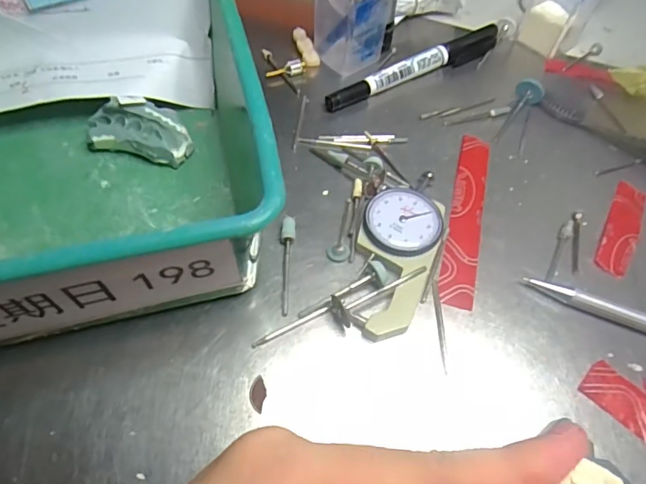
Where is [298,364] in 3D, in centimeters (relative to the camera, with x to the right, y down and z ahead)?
(-1.0, 5.1, 19.7)

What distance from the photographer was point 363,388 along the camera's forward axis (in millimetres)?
195

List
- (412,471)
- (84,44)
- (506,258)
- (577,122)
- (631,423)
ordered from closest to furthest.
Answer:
(412,471) → (631,423) → (506,258) → (84,44) → (577,122)

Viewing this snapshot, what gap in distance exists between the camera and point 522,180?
0.862 ft

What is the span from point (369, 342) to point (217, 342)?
65mm

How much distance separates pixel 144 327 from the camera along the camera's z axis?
19.9 centimetres

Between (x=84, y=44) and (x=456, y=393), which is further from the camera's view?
(x=84, y=44)

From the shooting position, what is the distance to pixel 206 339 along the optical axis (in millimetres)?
198

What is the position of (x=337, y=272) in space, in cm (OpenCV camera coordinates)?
(0.7, 1.4, 22.1)

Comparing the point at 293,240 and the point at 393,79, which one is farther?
the point at 393,79

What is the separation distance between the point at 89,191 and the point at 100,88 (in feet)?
0.190

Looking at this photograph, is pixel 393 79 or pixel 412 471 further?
pixel 393 79

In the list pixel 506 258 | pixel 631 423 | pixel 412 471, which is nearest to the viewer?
pixel 412 471

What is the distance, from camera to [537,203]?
253 millimetres

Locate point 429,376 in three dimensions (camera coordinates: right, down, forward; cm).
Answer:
(4.4, 5.6, 19.8)

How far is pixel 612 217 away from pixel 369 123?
5.59 inches

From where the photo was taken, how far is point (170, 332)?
0.199 metres

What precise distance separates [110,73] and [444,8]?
233mm

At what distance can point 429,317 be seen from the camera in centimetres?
21.1

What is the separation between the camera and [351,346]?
20.3cm

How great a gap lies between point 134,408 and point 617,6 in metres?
0.562

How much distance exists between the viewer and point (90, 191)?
23.0cm

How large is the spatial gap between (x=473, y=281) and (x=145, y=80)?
197 millimetres
